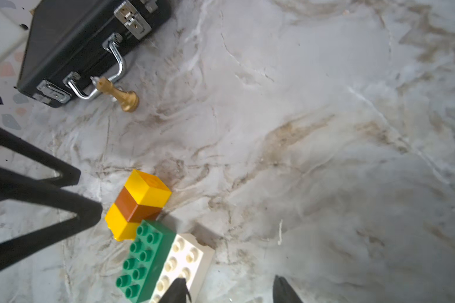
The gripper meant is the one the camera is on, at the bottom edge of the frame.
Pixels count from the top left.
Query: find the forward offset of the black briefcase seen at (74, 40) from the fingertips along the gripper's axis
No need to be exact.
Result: 27 centimeters.
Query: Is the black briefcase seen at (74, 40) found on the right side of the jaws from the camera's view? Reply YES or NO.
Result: NO.
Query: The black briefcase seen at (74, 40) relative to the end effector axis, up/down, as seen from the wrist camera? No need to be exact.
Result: 12 centimeters up.
